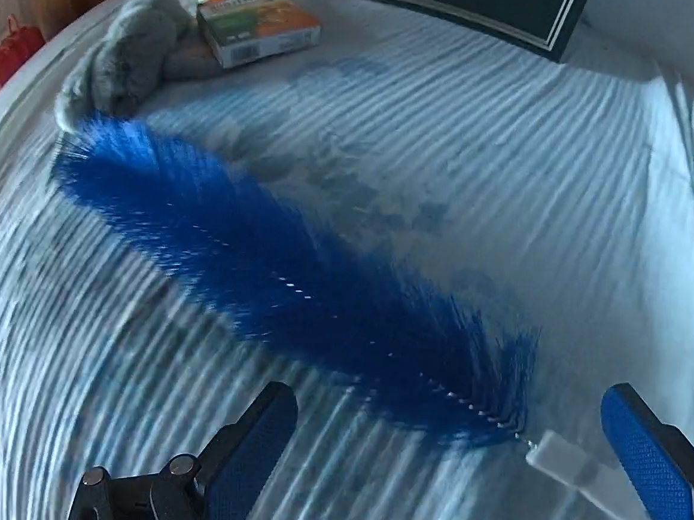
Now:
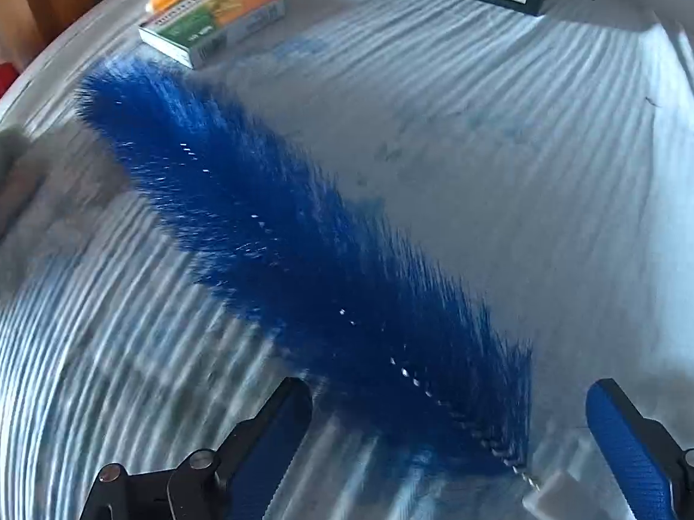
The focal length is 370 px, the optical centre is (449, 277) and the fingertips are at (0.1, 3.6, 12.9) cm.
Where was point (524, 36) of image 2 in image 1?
[550, 82]
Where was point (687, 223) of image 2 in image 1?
[669, 244]
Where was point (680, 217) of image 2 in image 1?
[664, 239]
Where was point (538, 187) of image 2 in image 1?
[560, 210]
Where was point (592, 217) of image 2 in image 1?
[596, 236]
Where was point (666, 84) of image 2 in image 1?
[661, 131]
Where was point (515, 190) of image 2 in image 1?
[541, 211]
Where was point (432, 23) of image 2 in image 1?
[474, 61]
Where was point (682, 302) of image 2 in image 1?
[662, 302]
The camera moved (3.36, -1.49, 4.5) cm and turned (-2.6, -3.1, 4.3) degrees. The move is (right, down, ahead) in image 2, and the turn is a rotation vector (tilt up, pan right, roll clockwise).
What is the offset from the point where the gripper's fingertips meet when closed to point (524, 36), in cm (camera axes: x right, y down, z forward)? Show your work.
Same point in image 1: (550, 82)
Lens distortion: large, but it mostly cancels out here
Corrected for the turn = (550, 82) rotated by (2.6, 3.1, -4.3) degrees = (559, 49)
Shift in x = 559 − 524 = 35 px
Pixels from centre = 559 − 449 = 110 px
Depth = (focal length × move right − pixels from centre × move ahead) ÷ shift = (370 × 3.36 − 110 × 4.5) ÷ 35 = (1243.2 − 495) ÷ 35 = 748.2 ÷ 35 = 21.4 cm
Right of the camera ≈ 5.2 cm
Down from the camera ≈ -16.8 cm
From the fingertips = (right, down, depth) − fingertips = (5.2, -16.8, 21.4) − (0.1, 3.6, 12.9) = (5.1, -20.4, 8.5) cm
Between the fingers? no
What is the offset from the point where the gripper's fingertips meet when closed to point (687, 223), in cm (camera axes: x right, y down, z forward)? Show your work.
Same point in image 1: (669, 244)
Lens distortion: large, but it mostly cancels out here
Corrected for the turn = (669, 244) rotated by (2.6, 3.1, -4.3) degrees = (695, 208)
Shift in y = 208 − 223 = -15 px
Pixels from centre = 208 − 277 = -69 px
Depth = (focal length × move down − pixels from centre × move ahead) ÷ shift = (370 × (-1.49) − (-69) × 4.5) ÷ (-15) = (-551.3 − (-310.5)) ÷ (-15) = -240.8 ÷ (-15) = 16.1 cm
Right of the camera ≈ 12.2 cm
Down from the camera ≈ -2.8 cm
From the fingertips = (right, down, depth) − fingertips = (12.2, -2.8, 16.1) − (0.1, 3.6, 12.9) = (12.1, -6.4, 3.2) cm
Between the fingers? no
